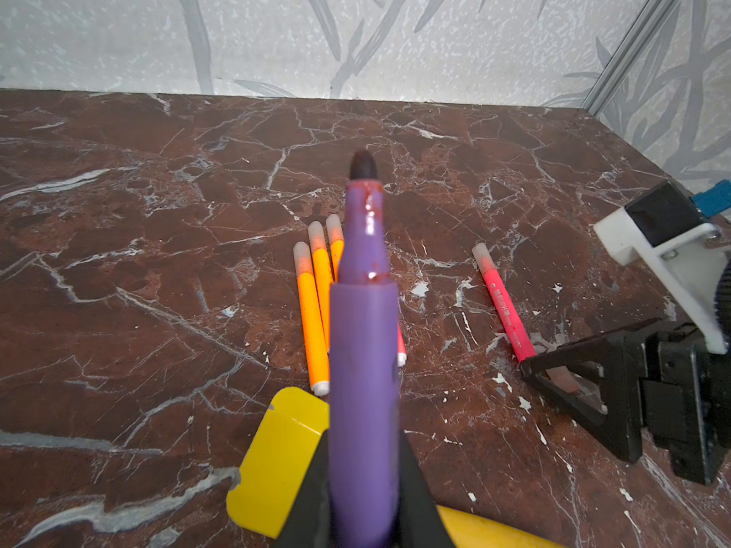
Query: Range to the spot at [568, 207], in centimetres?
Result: About 42.9 cm.
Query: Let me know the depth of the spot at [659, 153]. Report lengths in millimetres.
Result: Roughly 616 mm.
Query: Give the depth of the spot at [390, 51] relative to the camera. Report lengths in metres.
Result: It's 0.520 m away.
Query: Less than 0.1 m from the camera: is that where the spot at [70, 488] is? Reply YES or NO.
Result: NO
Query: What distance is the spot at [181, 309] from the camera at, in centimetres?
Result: Depth: 24.8 cm.
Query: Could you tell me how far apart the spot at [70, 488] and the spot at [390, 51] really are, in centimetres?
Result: About 61.6 cm.
